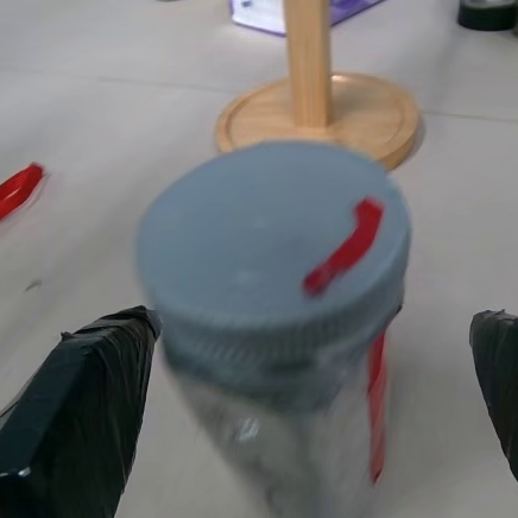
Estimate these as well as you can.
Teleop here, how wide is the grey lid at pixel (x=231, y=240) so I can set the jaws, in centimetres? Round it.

5cm

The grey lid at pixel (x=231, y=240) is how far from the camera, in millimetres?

83mm

